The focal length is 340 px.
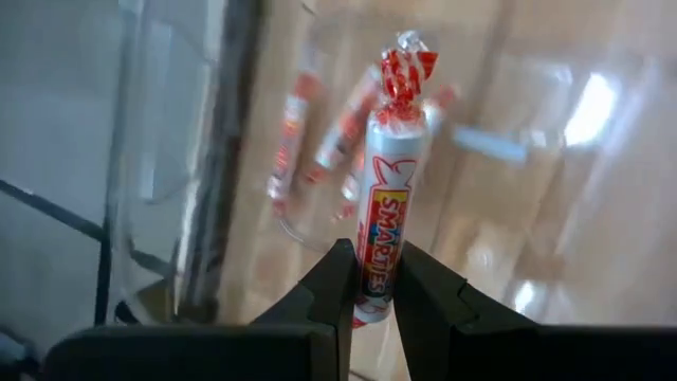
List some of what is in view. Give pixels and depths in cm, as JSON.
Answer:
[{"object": "thin pinkish candy stick", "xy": [390, 181], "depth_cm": 7.6}]

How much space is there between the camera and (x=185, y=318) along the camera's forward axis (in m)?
0.25

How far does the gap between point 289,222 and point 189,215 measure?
0.08m

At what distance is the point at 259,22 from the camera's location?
0.21 m

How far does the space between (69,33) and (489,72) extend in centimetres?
31.2

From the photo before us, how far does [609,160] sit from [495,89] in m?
0.07

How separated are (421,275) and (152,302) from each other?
0.27m

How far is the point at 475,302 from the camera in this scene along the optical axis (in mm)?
66

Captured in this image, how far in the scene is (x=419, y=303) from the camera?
75mm

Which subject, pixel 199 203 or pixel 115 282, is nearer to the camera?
pixel 199 203

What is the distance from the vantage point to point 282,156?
21.0cm

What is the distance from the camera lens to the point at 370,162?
0.250 feet

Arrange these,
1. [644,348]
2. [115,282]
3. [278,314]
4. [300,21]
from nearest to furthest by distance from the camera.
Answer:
1. [644,348]
2. [278,314]
3. [300,21]
4. [115,282]

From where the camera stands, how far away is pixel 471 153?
0.19 m

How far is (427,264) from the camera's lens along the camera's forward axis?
0.09m

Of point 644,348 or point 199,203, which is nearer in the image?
point 644,348

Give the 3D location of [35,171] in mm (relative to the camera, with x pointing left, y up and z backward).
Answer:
(283, 20, -313)

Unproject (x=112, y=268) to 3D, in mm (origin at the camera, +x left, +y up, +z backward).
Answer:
(200, -65, -296)
